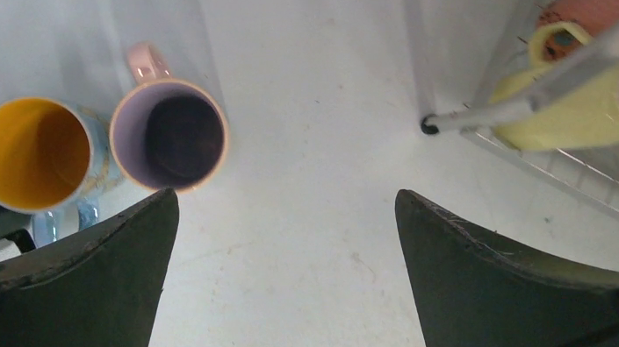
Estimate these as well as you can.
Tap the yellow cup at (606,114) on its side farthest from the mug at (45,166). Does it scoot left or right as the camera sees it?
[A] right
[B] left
B
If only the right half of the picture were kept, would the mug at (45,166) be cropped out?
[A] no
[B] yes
B
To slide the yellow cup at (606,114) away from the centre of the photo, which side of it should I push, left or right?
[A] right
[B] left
B
